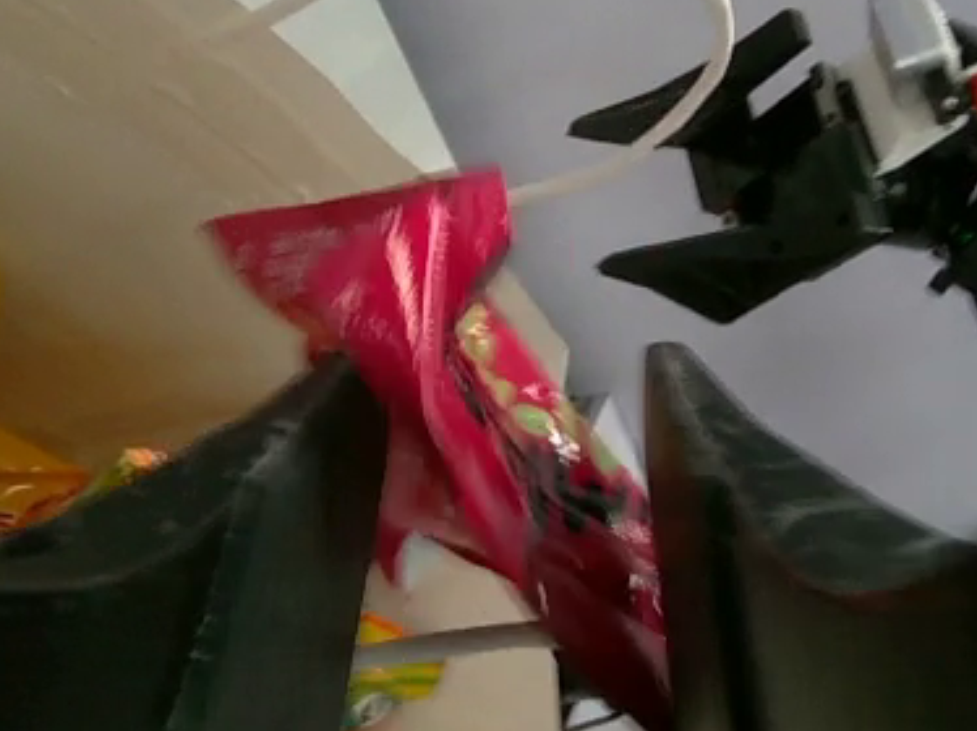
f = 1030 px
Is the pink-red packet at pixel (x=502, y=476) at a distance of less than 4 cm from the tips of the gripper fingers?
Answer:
Yes.
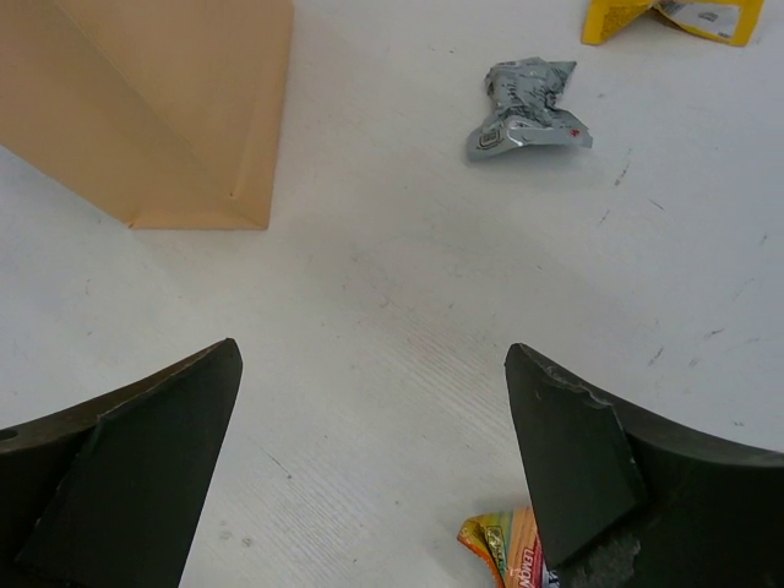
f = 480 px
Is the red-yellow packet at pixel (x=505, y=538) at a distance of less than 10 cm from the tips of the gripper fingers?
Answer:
No.
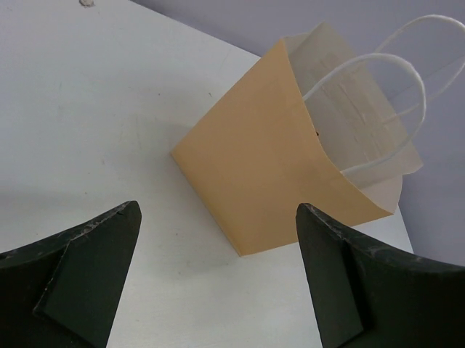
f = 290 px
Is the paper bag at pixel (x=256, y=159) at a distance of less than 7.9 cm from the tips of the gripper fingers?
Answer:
No.
